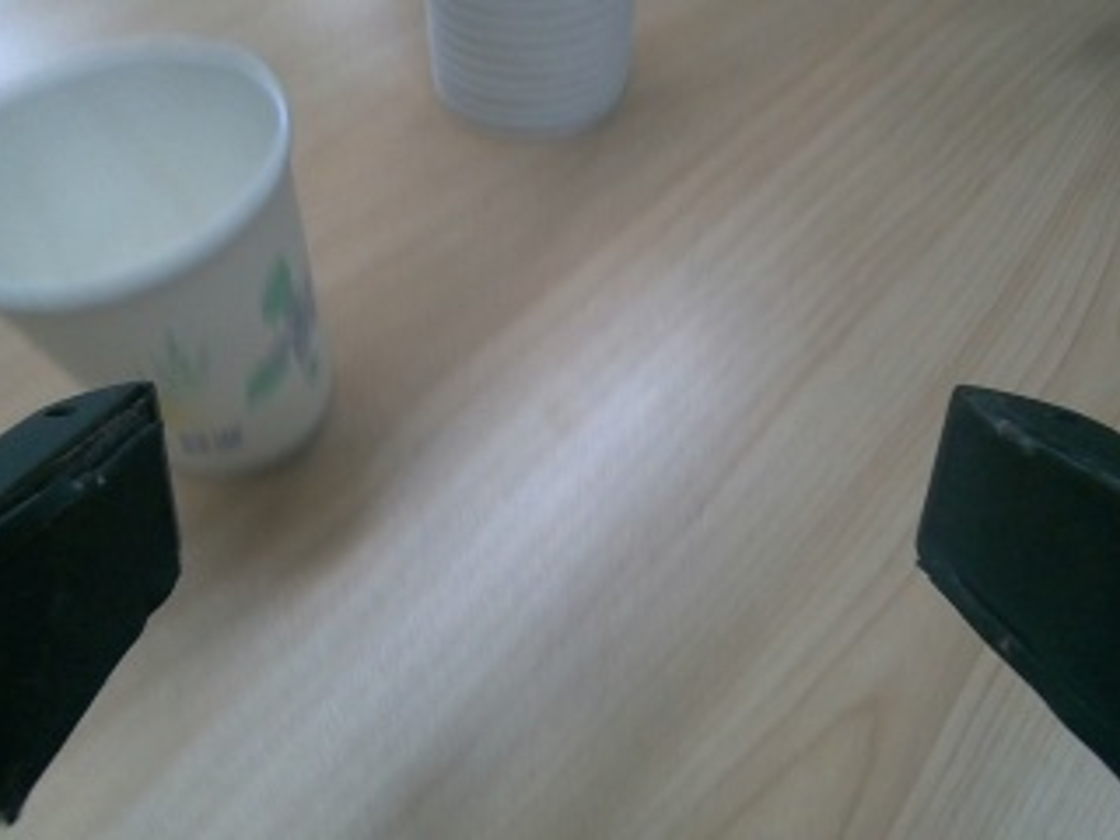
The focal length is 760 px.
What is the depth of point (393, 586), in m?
0.180
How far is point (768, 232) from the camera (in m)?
0.239
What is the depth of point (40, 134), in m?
0.164
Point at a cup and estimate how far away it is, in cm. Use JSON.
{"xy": [530, 54], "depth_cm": 24.2}
